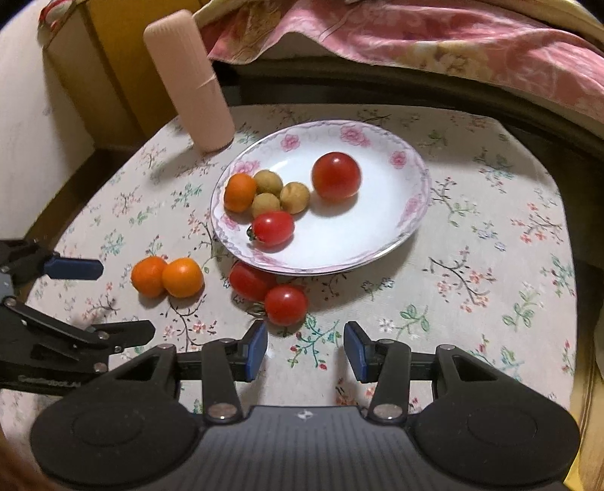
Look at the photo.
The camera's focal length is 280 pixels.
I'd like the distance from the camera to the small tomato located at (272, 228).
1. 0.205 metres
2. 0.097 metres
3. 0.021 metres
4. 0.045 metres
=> 1. 0.205 metres
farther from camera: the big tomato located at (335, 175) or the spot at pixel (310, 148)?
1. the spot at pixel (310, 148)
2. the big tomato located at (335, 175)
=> 1. the spot at pixel (310, 148)
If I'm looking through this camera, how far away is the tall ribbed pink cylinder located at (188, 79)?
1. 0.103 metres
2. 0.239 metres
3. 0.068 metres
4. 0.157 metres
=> 2. 0.239 metres
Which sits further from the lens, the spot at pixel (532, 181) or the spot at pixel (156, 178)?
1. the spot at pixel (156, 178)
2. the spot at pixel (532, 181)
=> 1. the spot at pixel (156, 178)
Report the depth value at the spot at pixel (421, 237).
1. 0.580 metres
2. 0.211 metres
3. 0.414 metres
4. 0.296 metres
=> 2. 0.211 metres
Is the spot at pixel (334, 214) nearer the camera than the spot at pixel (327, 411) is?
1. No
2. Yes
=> 1. No
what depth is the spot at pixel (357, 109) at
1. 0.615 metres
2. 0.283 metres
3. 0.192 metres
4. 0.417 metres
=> 2. 0.283 metres
